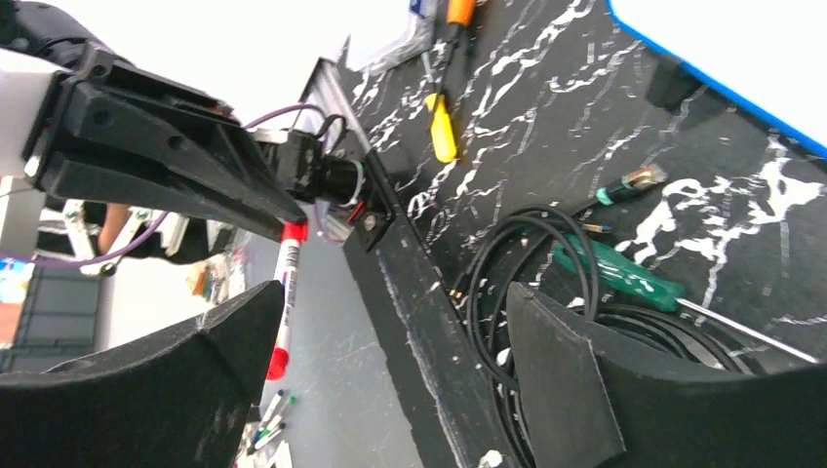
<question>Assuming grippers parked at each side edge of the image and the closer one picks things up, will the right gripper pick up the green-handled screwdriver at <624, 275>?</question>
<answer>yes</answer>
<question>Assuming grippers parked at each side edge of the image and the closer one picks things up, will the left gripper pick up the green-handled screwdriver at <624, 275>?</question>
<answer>no</answer>
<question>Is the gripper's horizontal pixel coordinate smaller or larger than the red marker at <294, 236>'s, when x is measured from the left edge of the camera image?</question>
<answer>larger</answer>
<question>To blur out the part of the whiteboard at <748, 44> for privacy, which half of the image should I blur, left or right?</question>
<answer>right</answer>
